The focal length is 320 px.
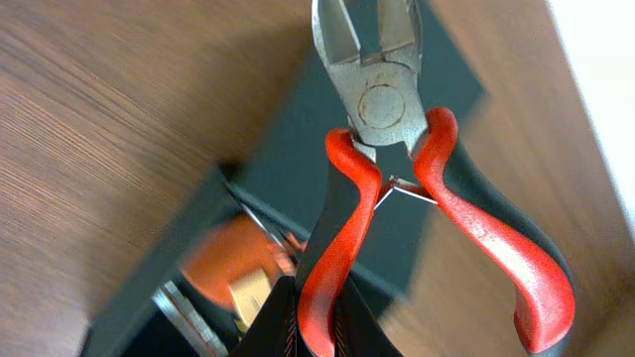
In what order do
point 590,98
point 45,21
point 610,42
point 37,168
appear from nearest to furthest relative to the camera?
point 45,21, point 37,168, point 610,42, point 590,98

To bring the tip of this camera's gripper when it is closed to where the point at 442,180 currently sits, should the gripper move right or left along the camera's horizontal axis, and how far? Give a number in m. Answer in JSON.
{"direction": "right", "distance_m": 0.028}

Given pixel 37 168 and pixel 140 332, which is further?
pixel 140 332

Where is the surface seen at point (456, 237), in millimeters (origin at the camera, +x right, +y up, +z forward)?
(184, -77, 426)

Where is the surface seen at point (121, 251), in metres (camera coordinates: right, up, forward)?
(-0.165, -0.061, 0.268)

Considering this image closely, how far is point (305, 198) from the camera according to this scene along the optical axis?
0.779 ft

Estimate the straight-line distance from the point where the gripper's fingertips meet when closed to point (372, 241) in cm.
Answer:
18.9

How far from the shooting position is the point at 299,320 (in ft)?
0.26

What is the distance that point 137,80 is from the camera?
0.24 m

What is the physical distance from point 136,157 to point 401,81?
0.24m

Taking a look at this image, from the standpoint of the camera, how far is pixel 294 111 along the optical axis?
0.782ft

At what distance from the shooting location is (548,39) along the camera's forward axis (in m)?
0.39

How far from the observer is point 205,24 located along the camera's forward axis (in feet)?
0.80

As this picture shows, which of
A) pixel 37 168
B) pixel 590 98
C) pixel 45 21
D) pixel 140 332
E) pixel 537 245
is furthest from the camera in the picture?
pixel 590 98

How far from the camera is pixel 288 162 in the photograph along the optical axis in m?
0.23

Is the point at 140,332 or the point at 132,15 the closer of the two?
the point at 132,15

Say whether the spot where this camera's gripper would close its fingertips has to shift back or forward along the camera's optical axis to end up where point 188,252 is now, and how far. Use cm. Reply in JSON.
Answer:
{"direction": "forward", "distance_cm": 11.6}

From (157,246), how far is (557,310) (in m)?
0.28

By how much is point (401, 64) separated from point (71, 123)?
0.26m

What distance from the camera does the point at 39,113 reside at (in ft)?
0.72

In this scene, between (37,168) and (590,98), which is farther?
(590,98)

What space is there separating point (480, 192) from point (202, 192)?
246mm

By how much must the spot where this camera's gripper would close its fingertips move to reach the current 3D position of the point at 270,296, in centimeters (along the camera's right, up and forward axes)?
(-1.1, 0.5, -1.6)

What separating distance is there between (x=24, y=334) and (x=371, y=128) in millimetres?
340

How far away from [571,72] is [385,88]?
49.4cm

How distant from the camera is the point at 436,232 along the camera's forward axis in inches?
16.07

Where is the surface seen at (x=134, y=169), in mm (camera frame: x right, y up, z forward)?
(-146, 8, 254)
